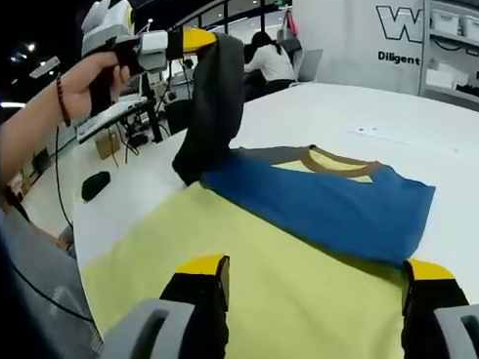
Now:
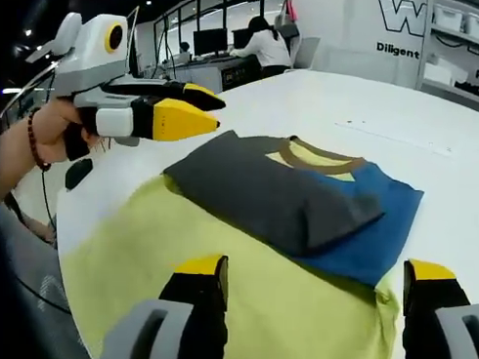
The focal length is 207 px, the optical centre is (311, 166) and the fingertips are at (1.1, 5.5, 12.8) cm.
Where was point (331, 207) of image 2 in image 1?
[354, 205]
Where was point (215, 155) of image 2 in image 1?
[238, 165]
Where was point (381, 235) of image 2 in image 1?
[402, 227]
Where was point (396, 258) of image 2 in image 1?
[417, 245]
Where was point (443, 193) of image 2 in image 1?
[453, 190]
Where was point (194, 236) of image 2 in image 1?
[225, 237]
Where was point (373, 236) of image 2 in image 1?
[395, 228]
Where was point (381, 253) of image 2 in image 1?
[404, 241]
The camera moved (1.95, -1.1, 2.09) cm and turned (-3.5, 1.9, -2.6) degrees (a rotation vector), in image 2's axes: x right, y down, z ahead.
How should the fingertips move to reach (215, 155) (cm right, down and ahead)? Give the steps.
Match in image 1: (238, 165)
Lens distortion: too large to triangulate
Depth by eye ≈ 29.1 cm
Right of the camera ≈ -14.5 cm
Down from the camera ≈ -1.7 cm
From the fingertips = (right, down, depth) - fingertips = (-14.5, -1.7, 29.1) - (1.1, 5.5, 12.8) = (-15.6, -7.2, 16.3) cm
Would closing now pinch that exact spot? no
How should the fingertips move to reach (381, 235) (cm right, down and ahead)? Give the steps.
Match in image 1: (402, 227)
Lens distortion: large, but it mostly cancels out here
Corrected for the turn = (402, 227) rotated by (3.5, -1.9, 2.6) degrees = (390, 217)
Shift in y = 217 - 235 = -18 px
Pixels from centre = 217 - 166 = 51 px
Depth = (focal length * move down - pixels from centre * move ahead) / shift = (207 * (-1.1) - 51 * 2.09) / (-18) = (-227.7 - 106.59) / (-18) = -334.29 / (-18) = 18.6 cm
Right of the camera ≈ 6.9 cm
Down from the camera ≈ 6.7 cm
From the fingertips = (right, down, depth) - fingertips = (6.9, 6.7, 18.6) - (1.1, 5.5, 12.8) = (5.8, 1.2, 5.8) cm
Would closing now pinch that exact spot? no
